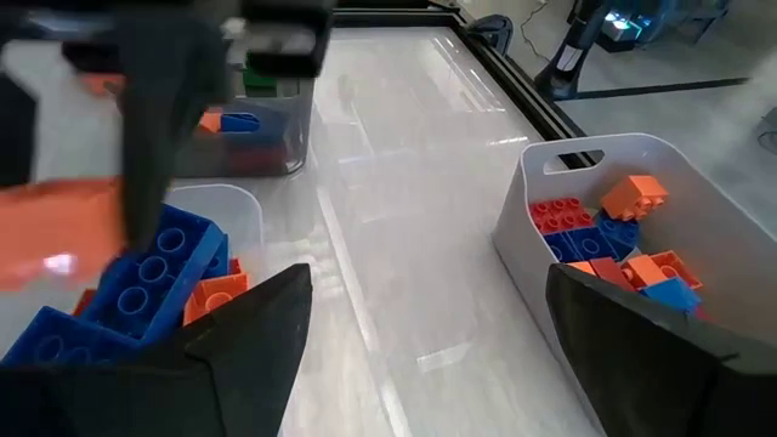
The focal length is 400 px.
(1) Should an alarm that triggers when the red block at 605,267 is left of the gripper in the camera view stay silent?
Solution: yes
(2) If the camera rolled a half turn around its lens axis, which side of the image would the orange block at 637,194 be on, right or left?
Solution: left
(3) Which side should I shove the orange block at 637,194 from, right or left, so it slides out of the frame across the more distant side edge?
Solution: right
